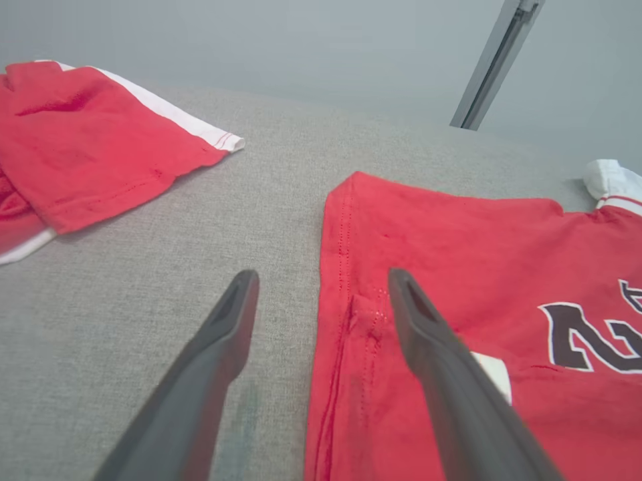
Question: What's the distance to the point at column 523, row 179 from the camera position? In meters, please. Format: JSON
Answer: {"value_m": 0.331}

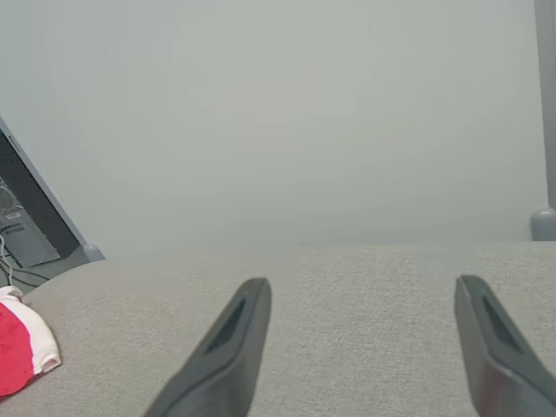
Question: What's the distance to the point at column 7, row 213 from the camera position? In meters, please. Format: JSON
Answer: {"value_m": 1.569}

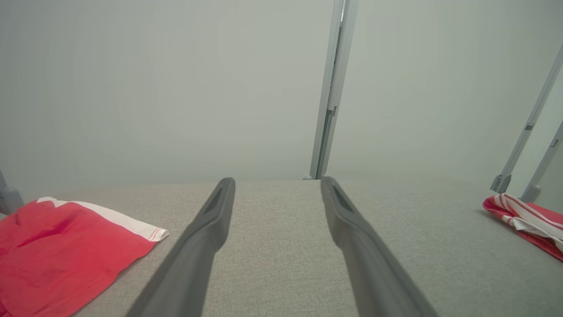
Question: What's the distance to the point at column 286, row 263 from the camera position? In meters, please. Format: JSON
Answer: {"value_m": 0.264}

